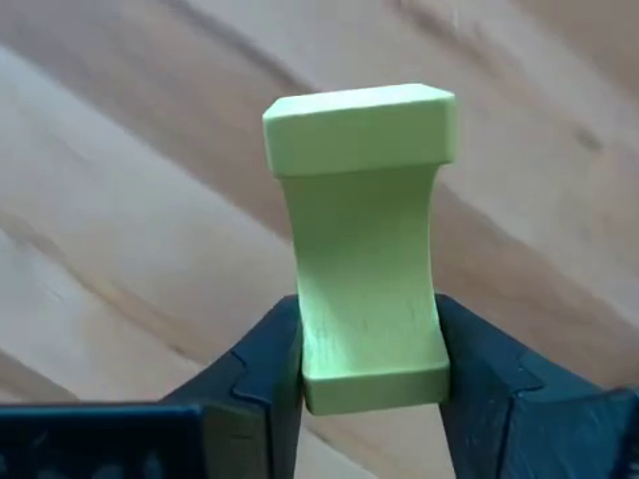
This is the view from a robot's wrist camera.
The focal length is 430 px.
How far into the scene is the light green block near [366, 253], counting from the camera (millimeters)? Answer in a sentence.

From the lens, the light green block near [366, 253] is about 89 millimeters away.

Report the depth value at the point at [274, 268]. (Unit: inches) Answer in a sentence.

The distance between the lens and the point at [274, 268] is 5.6 inches.

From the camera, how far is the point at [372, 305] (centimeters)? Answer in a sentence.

From the viewpoint of this photo, the point at [372, 305] is 9.2 centimeters away.

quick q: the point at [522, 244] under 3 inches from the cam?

Nope.

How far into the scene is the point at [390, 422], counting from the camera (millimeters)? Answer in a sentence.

The point at [390, 422] is at a depth of 150 millimeters.

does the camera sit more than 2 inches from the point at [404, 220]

Yep.

